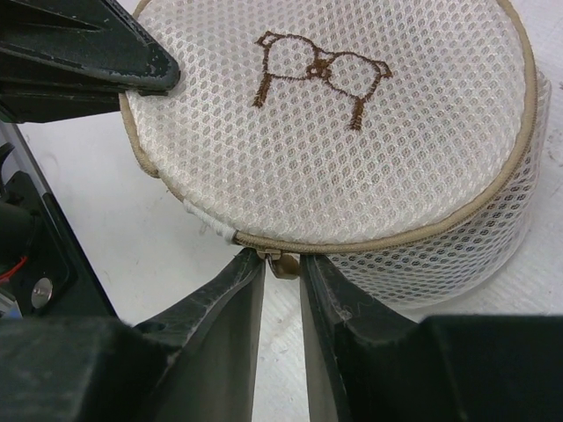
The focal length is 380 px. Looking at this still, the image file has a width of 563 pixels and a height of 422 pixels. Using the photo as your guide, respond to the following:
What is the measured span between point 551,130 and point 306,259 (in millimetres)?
191

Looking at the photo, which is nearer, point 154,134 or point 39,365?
point 39,365

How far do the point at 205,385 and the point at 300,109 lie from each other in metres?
0.118

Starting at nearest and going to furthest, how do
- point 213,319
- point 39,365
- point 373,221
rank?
point 39,365
point 213,319
point 373,221

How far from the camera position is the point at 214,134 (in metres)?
0.149

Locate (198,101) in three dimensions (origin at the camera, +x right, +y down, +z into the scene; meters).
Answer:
(-0.033, -0.044, 0.152)

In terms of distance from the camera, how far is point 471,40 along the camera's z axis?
15.4 cm

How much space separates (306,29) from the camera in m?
0.164

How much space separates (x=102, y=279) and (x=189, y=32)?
27.1 centimetres

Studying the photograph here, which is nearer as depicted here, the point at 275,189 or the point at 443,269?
the point at 275,189

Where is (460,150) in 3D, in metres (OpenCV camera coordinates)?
(0.067, -0.023, 0.141)

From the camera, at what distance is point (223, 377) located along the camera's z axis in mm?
66

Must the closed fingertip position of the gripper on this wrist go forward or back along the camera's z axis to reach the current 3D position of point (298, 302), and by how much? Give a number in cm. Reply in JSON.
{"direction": "forward", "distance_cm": 11.0}

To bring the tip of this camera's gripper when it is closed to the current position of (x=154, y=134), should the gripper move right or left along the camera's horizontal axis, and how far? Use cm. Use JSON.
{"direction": "left", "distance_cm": 4.8}

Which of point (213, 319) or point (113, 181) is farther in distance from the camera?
point (113, 181)

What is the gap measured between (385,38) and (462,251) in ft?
0.350

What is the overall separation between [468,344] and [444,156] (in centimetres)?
12.1

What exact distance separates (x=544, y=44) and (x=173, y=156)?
0.815ft

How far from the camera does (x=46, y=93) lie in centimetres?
15.6

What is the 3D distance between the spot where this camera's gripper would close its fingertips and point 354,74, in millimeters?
80

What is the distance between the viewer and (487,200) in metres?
0.132

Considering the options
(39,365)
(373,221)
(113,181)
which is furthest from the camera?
(113,181)

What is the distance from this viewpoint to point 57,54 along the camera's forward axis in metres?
0.143

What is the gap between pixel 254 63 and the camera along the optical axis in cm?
15.9

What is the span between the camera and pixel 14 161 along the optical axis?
48.7 cm

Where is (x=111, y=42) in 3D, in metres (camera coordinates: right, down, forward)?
(-0.066, -0.065, 0.148)

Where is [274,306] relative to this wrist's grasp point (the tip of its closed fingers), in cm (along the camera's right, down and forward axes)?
(-0.4, 4.9, 11.7)
